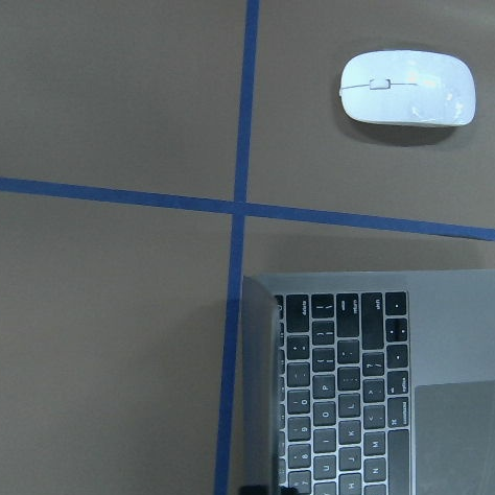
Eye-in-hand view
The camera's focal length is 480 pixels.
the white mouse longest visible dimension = 0.107 m
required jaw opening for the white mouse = 0.059 m
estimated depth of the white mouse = 0.371 m
